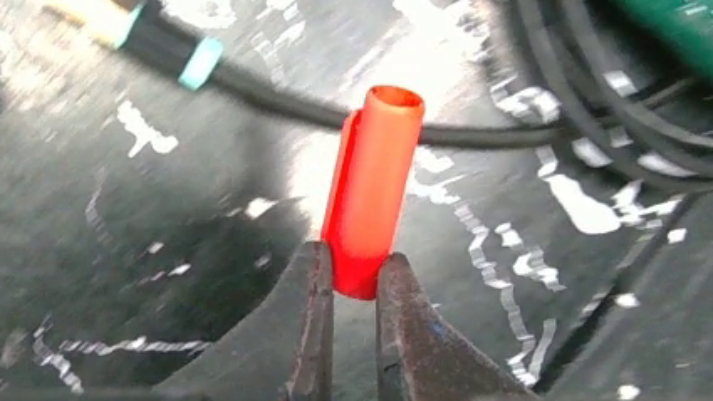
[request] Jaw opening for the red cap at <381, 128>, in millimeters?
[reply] Approx. 13 millimeters.
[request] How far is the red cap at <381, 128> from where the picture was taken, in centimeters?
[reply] Approx. 12.8 centimeters.
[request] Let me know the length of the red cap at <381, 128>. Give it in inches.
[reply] Approx. 1.6 inches.
